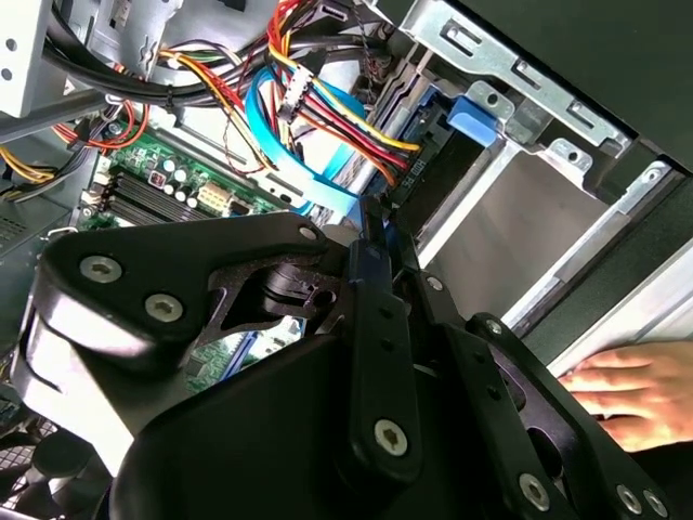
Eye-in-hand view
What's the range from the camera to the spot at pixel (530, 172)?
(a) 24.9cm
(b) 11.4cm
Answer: a
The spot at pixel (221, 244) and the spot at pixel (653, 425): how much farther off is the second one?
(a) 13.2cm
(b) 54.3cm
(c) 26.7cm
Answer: c
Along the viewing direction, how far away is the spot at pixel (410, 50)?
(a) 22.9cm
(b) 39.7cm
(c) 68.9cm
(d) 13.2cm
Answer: a
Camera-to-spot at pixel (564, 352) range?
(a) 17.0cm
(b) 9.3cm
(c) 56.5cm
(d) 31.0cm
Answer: a
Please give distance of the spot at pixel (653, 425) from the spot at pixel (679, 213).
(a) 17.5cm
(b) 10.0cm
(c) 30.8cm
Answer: c
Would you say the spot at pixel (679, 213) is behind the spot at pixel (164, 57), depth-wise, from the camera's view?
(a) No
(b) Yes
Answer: a
